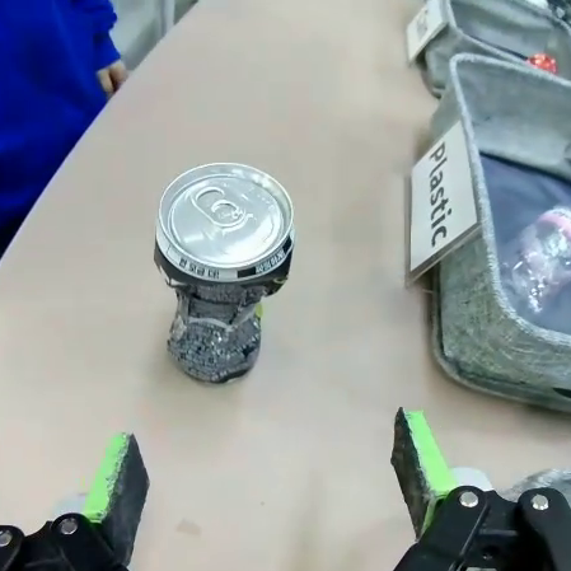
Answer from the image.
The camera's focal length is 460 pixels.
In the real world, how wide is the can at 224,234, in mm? 51 mm
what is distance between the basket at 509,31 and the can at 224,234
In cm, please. 69.4 cm
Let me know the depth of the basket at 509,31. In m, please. 0.546 m
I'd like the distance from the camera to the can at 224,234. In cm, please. 17.4 cm
